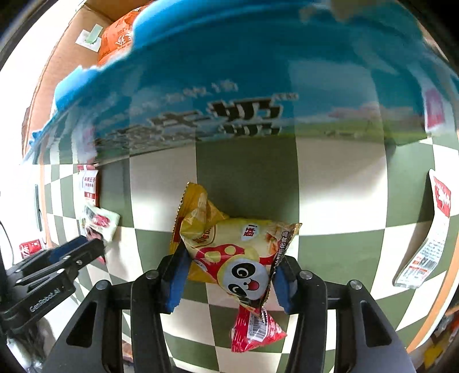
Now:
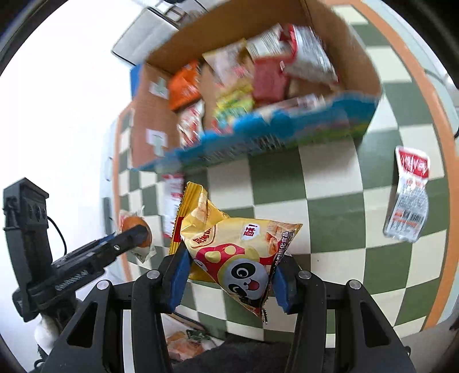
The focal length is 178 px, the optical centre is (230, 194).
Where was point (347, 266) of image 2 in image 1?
hidden
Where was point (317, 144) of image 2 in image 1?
[330, 139]
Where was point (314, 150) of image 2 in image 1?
[324, 149]
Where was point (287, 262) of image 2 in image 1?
on the gripper
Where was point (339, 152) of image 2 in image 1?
[363, 161]
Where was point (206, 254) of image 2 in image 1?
moved
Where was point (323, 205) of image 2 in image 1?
[324, 247]
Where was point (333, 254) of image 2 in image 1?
hidden
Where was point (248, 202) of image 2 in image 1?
hidden
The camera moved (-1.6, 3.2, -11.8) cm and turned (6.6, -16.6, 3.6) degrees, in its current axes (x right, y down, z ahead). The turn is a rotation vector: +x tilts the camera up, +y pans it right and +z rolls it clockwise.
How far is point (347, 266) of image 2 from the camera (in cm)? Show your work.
Same point in image 1: hidden, so can't triangulate
Depth by eye ≈ 18.0 cm
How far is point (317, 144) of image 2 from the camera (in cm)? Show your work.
Same point in image 1: (330, 139)
Lens distortion: too large to triangulate
Depth by eye ≈ 20.7 cm
